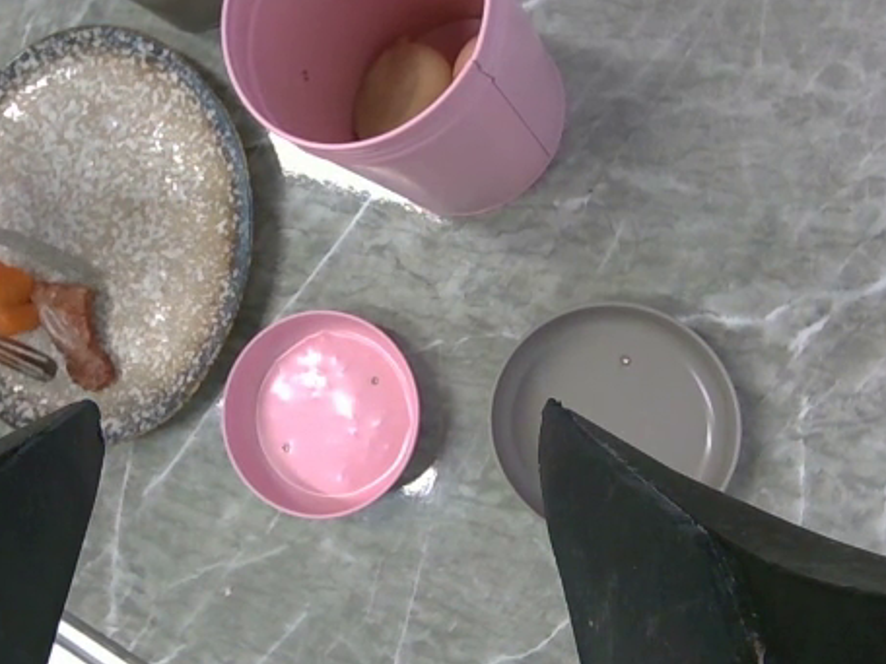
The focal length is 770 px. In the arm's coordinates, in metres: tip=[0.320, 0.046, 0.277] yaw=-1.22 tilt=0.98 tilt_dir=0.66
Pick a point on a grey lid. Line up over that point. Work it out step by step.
Grey lid: pixel (620, 364)
Going straight down, the gripper lands at: (552, 377)
Gap right in the picture ≈ 0.031 m
Gap up in the picture ≈ 0.007 m
Picture right, in the arm's axes = (cos(yaw), sin(yaw)) = (cos(-1.22), sin(-1.22)) = (0.344, -0.939)
Picture up, in the arm's axes = (-sin(yaw), cos(yaw)) = (0.939, 0.344)
Move = gap right · picture right + gap up · picture up = 0.031 · (0.344, -0.939) + 0.007 · (0.939, 0.344) = (0.017, -0.027) m
New position = tip + move = (0.320, 0.046) + (0.017, -0.027) = (0.337, 0.019) m
Distance to move = √(0.017² + (-0.027)²) = 0.032 m
Lined up before moving (within 0.02 m)? 0.032 ≥ 0.02, so no
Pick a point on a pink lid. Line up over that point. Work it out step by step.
Pink lid: pixel (321, 397)
Going straight down, the gripper lands at: (552, 377)
Gap right in the picture ≈ -0.129 m
Gap up in the picture ≈ -0.012 m
Picture right, in the arm's axes = (cos(yaw), sin(yaw)) = (cos(-1.22), sin(-1.22)) = (0.344, -0.939)
Picture up, in the arm's axes = (-sin(yaw), cos(yaw)) = (0.939, 0.344)
Move = gap right · picture right + gap up · picture up = -0.129 · (0.344, -0.939) + (-0.012) · (0.939, 0.344) = (-0.056, 0.117) m
New position = tip + move = (0.320, 0.046) + (-0.056, 0.117) = (0.264, 0.163) m
Distance to move = √((-0.056)² + 0.117²) = 0.130 m
Lined up before moving (within 0.02 m)? 0.130 ≥ 0.02, so no
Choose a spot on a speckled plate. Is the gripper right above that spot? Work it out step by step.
Speckled plate: pixel (98, 146)
Going straight down, the gripper lands at: (552, 377)
Gap right in the picture ≈ -0.293 m
Gap up in the picture ≈ 0.150 m
Picture right, in the arm's axes = (cos(yaw), sin(yaw)) = (cos(-1.22), sin(-1.22)) = (0.344, -0.939)
Picture up, in the arm's axes = (-sin(yaw), cos(yaw)) = (0.939, 0.344)
Move = gap right · picture right + gap up · picture up = -0.293 · (0.344, -0.939) + 0.150 · (0.939, 0.344) = (0.040, 0.327) m
New position = tip + move = (0.320, 0.046) + (0.040, 0.327) = (0.360, 0.373) m
Distance to move = √(0.040² + 0.327²) = 0.329 m
Lined up (within 0.02 m)? 0.329 ≥ 0.02, so no
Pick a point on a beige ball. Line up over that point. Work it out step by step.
Beige ball: pixel (403, 82)
Going straight down, the gripper lands at: (552, 377)
Gap right in the picture ≈ -0.065 m
Gap up in the picture ≈ 0.147 m
Picture right, in the arm's axes = (cos(yaw), sin(yaw)) = (cos(-1.22), sin(-1.22)) = (0.344, -0.939)
Picture up, in the arm's axes = (-sin(yaw), cos(yaw)) = (0.939, 0.344)
Move = gap right · picture right + gap up · picture up = -0.065 · (0.344, -0.939) + 0.147 · (0.939, 0.344) = (0.116, 0.112) m
New position = tip + move = (0.320, 0.046) + (0.116, 0.112) = (0.436, 0.158) m
Distance to move = √(0.116² + 0.112²) = 0.161 m
Lined up before moving (within 0.02 m)? 0.161 ≥ 0.02, so no
